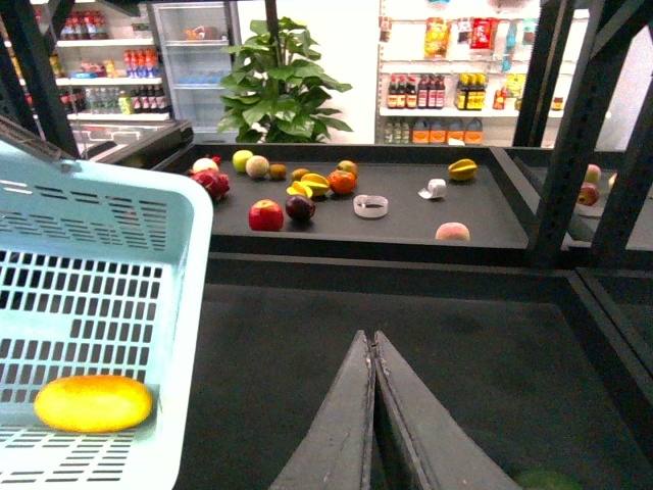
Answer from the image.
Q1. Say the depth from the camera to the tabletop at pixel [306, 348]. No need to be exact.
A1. ~72 cm

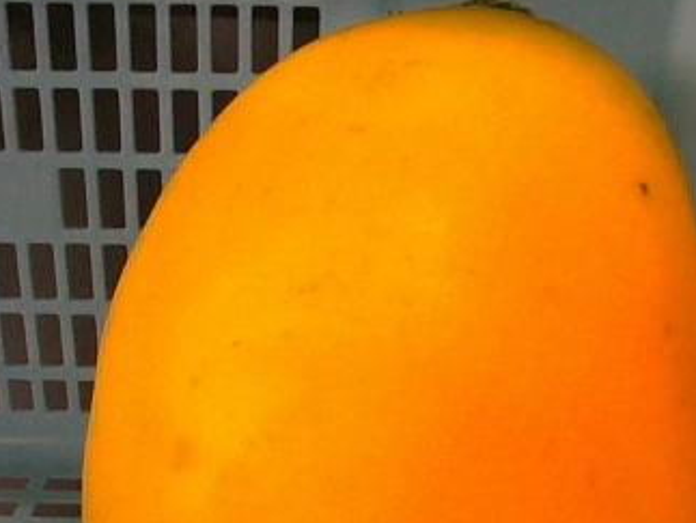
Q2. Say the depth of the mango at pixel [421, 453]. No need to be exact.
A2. ~6 cm

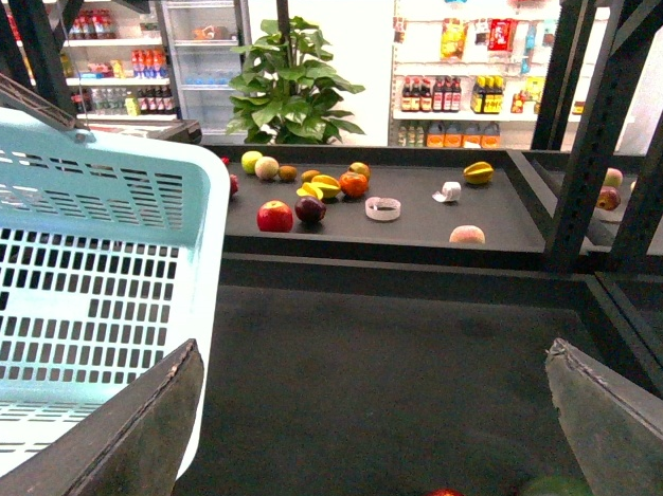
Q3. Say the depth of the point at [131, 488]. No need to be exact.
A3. ~7 cm

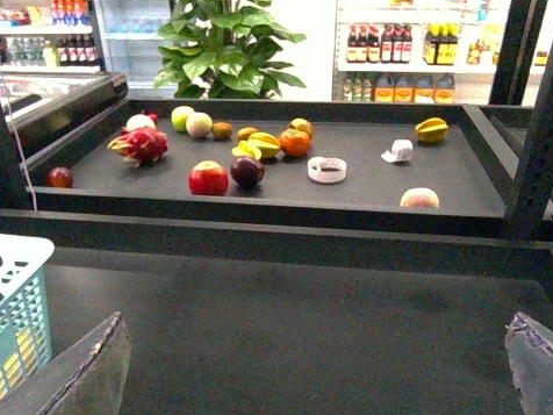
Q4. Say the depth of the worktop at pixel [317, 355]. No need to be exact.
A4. ~67 cm

